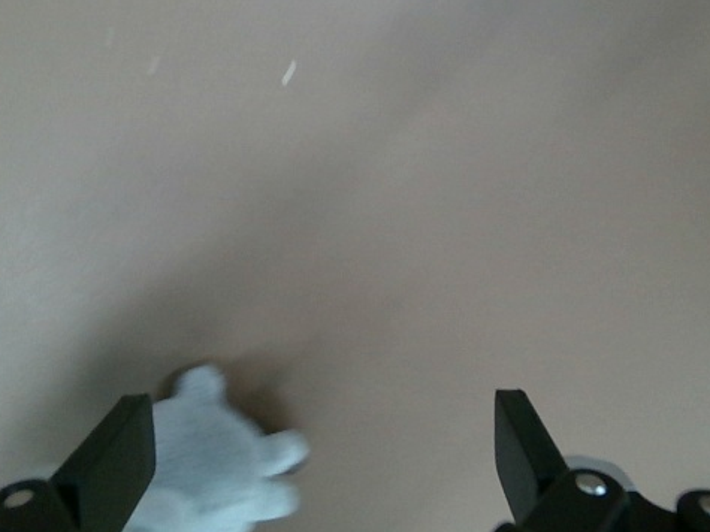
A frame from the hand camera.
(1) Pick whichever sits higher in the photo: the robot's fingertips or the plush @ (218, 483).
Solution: the robot's fingertips
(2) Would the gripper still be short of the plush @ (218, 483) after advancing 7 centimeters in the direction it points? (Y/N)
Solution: Y
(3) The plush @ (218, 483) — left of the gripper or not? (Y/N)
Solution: Y
